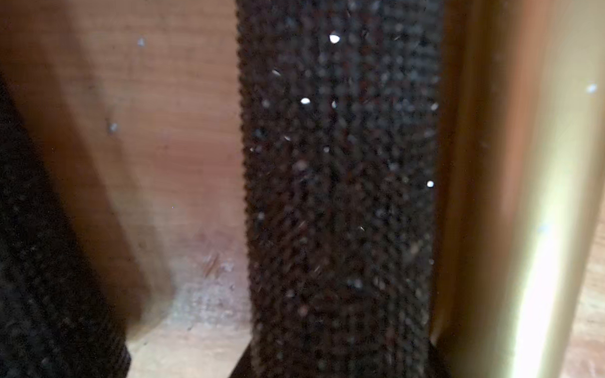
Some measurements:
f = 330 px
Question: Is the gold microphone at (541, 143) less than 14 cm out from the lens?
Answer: yes

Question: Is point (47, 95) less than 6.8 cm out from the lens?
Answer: no

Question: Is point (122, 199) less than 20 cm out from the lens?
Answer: yes

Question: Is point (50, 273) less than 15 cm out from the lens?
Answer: yes

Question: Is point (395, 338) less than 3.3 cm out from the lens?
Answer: no

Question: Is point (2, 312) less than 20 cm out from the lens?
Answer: yes

